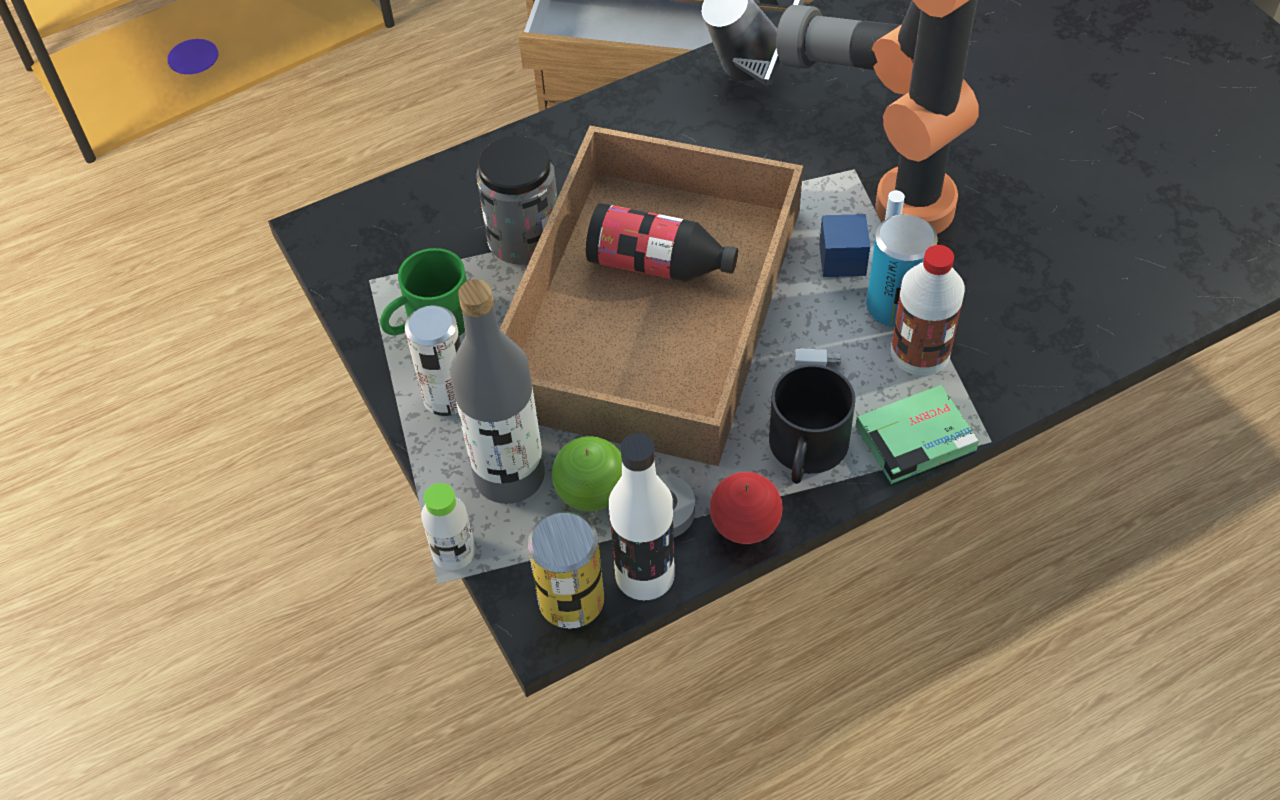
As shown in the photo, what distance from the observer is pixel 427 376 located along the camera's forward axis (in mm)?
1584

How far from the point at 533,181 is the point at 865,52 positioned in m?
0.426

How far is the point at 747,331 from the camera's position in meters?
1.606

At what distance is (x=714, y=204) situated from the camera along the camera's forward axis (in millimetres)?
1812

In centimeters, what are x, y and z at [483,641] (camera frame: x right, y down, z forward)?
(-23.4, 36.1, 225.2)

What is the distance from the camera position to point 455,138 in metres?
2.872

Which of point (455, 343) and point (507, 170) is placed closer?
point (455, 343)

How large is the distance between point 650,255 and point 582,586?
0.441m

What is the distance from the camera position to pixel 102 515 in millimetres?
2404

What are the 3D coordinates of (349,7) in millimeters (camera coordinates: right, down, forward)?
(-595, -804, 3085)

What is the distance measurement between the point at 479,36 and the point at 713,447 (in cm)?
171.2

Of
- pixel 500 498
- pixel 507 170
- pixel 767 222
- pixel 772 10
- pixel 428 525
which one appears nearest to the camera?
pixel 428 525

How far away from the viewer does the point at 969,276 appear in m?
1.739

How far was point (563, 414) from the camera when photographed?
1.604 metres

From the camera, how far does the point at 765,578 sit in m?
2.299

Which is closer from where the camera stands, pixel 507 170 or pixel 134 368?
pixel 507 170

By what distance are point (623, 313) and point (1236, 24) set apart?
3.042ft

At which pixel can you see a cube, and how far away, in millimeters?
(844, 245), 1705 millimeters
